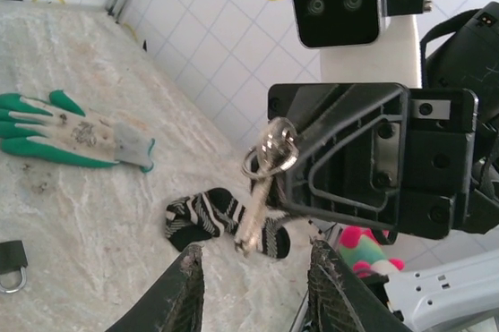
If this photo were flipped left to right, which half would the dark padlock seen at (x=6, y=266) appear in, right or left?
right

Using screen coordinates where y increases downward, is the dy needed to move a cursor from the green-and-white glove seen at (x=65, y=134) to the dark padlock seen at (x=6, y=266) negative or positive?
positive

